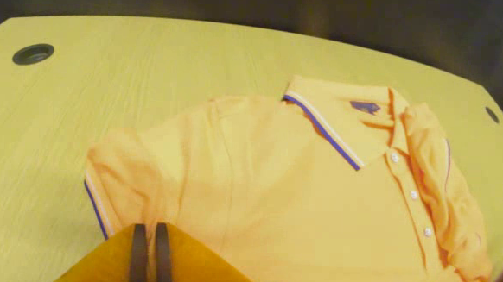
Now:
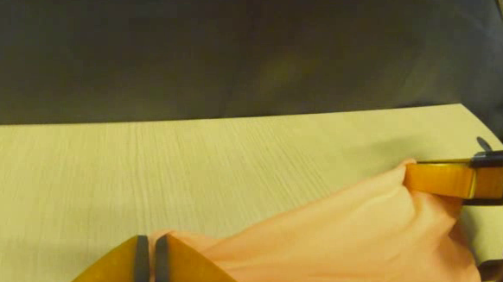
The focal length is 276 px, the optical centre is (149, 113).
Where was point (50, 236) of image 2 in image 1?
[207, 55]
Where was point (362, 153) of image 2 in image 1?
[380, 68]
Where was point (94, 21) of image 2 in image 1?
out of view
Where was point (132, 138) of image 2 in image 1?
[245, 30]
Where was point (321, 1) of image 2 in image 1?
out of view
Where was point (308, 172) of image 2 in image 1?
[342, 62]
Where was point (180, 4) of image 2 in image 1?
out of view
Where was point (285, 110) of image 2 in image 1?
[332, 34]
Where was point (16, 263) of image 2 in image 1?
[189, 62]
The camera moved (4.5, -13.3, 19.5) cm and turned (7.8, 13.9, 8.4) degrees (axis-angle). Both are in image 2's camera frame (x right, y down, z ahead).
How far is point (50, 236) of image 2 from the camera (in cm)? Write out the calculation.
Same point in image 1: (207, 55)
Lens distortion: too large to triangulate
Depth ≈ 15.9 cm
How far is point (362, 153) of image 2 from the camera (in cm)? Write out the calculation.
Same point in image 1: (380, 68)
Lens distortion: too large to triangulate
Depth ≈ 23.5 cm
